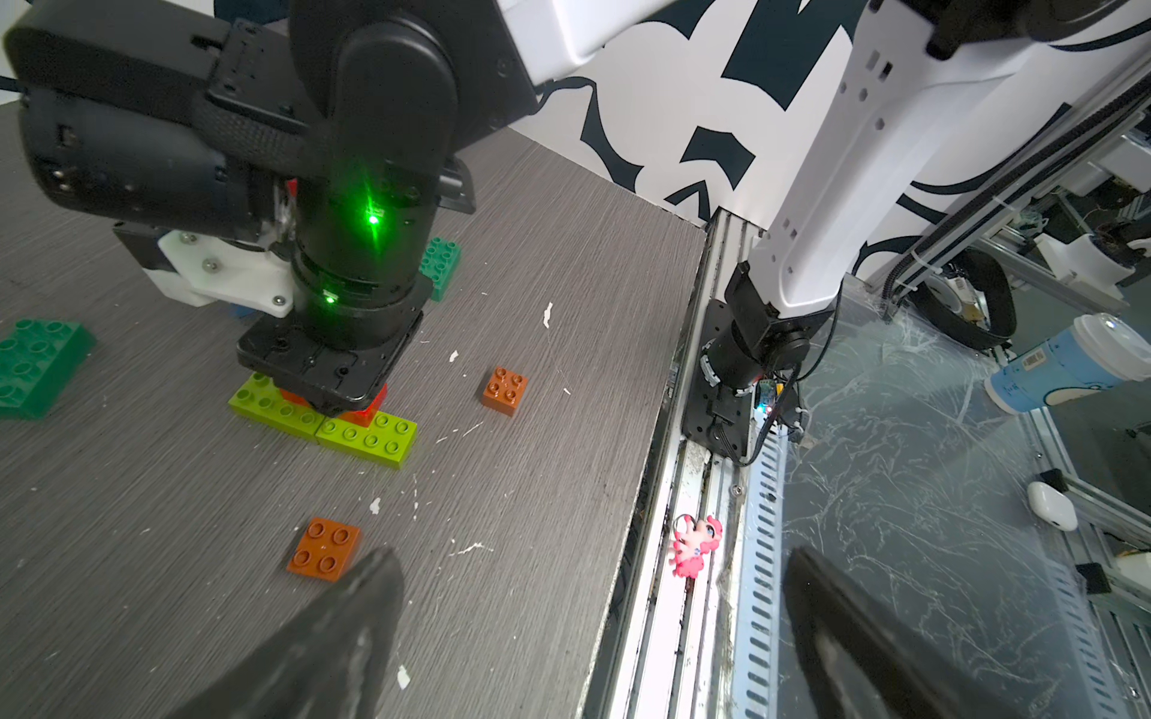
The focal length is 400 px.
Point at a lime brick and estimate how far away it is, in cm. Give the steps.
Pixel: (381, 443)
Edges: (325, 419), (410, 447)
Size in the image = √((410 − 325)² + (447 − 419)²) = 89 px
Physical size ≈ 6.6 cm
Depth = focal length × physical size ÷ size in the image = 400 × 6.6 ÷ 89 = 29.7 cm
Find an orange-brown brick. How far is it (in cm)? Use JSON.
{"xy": [330, 540], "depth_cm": 26.8}
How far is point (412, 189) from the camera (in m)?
0.152
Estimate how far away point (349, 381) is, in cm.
22.9
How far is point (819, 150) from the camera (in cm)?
26.2
